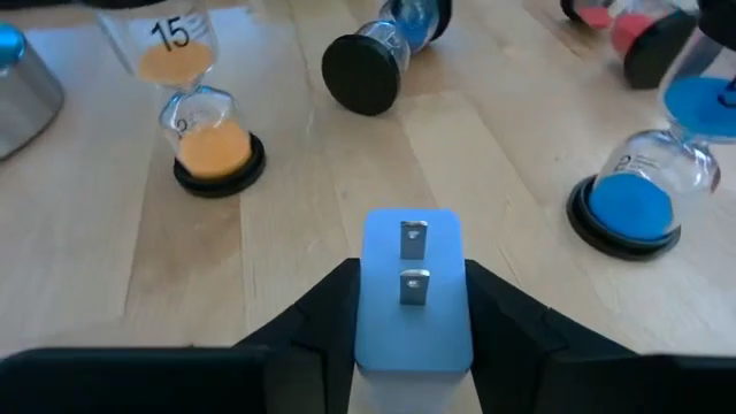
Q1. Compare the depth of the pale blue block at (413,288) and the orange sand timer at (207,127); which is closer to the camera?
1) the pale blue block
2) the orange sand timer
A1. 1) the pale blue block

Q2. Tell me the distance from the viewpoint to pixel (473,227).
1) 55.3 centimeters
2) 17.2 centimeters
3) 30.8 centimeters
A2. 2) 17.2 centimeters

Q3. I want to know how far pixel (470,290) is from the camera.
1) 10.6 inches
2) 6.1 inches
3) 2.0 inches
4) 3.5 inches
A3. 4) 3.5 inches

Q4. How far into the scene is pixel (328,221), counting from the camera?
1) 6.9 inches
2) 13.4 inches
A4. 1) 6.9 inches

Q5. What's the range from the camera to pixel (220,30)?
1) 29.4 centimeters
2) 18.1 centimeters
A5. 1) 29.4 centimeters

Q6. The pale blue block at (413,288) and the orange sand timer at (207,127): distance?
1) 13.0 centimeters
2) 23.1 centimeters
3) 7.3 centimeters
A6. 1) 13.0 centimeters

